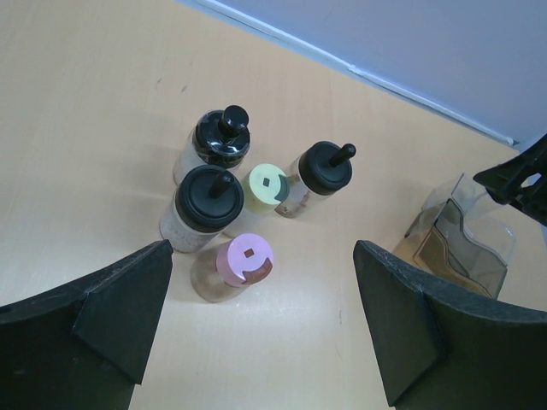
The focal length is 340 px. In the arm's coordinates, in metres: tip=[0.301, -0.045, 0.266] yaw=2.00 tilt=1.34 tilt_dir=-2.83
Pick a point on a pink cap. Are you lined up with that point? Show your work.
Pink cap: at (244, 258)
Spot straight below the gripper: (167, 312)
Error right in the picture ≈ 0.046 m
Error up in the picture ≈ 0.038 m
Picture right, in the arm's axes = (cos(yaw), sin(yaw)) = (cos(2.00), sin(2.00)) = (-0.416, 0.909)
Picture up, in the arm's axes = (-sin(yaw), cos(yaw)) = (-0.909, -0.416)
Move = error right × picture right + error up × picture up = 0.046 × (-0.416, 0.909) + 0.038 × (-0.909, -0.416) = (-0.054, 0.026) m
New position = tip + move = (0.301, -0.045) + (-0.054, 0.026) = (0.247, -0.019) m
Distance to move = √((-0.054)² + 0.026²) = 0.060 m
Lined up (within 0.02 m)? 0.060 ≥ 0.02, so no
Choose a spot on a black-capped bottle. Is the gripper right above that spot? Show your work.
Black-capped bottle: at (219, 140)
Spot straight below the gripper: (167, 312)
Error right in the picture ≈ 0.011 m
Error up in the picture ≈ 0.148 m
Picture right, in the arm's axes = (cos(yaw), sin(yaw)) = (cos(2.00), sin(2.00)) = (-0.416, 0.909)
Picture up, in the arm's axes = (-sin(yaw), cos(yaw)) = (-0.909, -0.416)
Move = error right × picture right + error up × picture up = 0.011 × (-0.416, 0.909) + 0.148 × (-0.909, -0.416) = (-0.139, -0.052) m
New position = tip + move = (0.301, -0.045) + (-0.139, -0.052) = (0.162, -0.097) m
Distance to move = √((-0.139)² + (-0.052)²) = 0.148 m
Lined up (within 0.02 m)? 0.148 ≥ 0.02, so no
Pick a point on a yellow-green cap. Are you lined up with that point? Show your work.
Yellow-green cap: at (265, 184)
Spot straight below the gripper: (167, 312)
Error right in the picture ≈ 0.066 m
Error up in the picture ≈ 0.117 m
Picture right, in the arm's axes = (cos(yaw), sin(yaw)) = (cos(2.00), sin(2.00)) = (-0.416, 0.909)
Picture up, in the arm's axes = (-sin(yaw), cos(yaw)) = (-0.909, -0.416)
Move = error right × picture right + error up × picture up = 0.066 × (-0.416, 0.909) + 0.117 × (-0.909, -0.416) = (-0.134, 0.011) m
New position = tip + move = (0.301, -0.045) + (-0.134, 0.011) = (0.167, -0.034) m
Distance to move = √((-0.134)² + 0.011²) = 0.134 m
Lined up (within 0.02 m)? 0.134 ≥ 0.02, so no
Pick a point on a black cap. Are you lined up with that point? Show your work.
Black cap: at (323, 166)
Spot straight below the gripper: (167, 312)
Error right in the picture ≈ 0.135 m
Error up in the picture ≈ 0.153 m
Picture right, in the arm's axes = (cos(yaw), sin(yaw)) = (cos(2.00), sin(2.00)) = (-0.416, 0.909)
Picture up, in the arm's axes = (-sin(yaw), cos(yaw)) = (-0.909, -0.416)
Move = error right × picture right + error up × picture up = 0.135 × (-0.416, 0.909) + 0.153 × (-0.909, -0.416) = (-0.195, 0.059) m
New position = tip + move = (0.301, -0.045) + (-0.195, 0.059) = (0.106, 0.014) m
Distance to move = √((-0.195)² + 0.059²) = 0.204 m
Lined up (within 0.02 m)? 0.204 ≥ 0.02, so no
